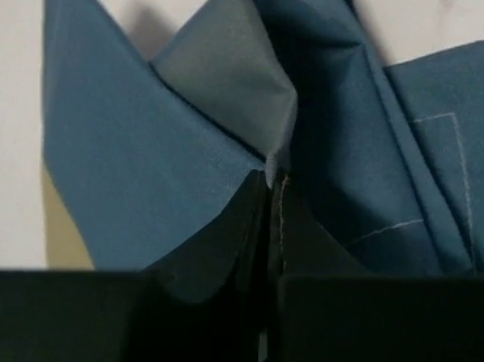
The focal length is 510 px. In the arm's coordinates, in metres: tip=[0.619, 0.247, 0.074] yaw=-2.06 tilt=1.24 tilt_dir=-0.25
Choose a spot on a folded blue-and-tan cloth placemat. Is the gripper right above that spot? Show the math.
Folded blue-and-tan cloth placemat: pixel (138, 132)
Going straight down, the gripper lands at: (326, 195)
Offset right in the picture: about -0.063 m
Offset up in the picture: about 0.025 m
Picture right, in the arm's axes = (cos(yaw), sin(yaw)) = (cos(-2.06), sin(-2.06)) = (-0.470, -0.883)
Picture up, in the arm's axes = (-sin(yaw), cos(yaw)) = (0.883, -0.470)
Move = offset right * picture right + offset up * picture up = -0.063 * (-0.470, -0.883) + 0.025 * (0.883, -0.470) = (0.052, 0.044) m
Target = tip + move = (0.619, 0.247) + (0.052, 0.044) = (0.671, 0.291) m
Length of the move = sqrt(0.052^2 + 0.044^2) = 0.068 m
Lined up (within 0.02 m)? 0.068 >= 0.02, so no
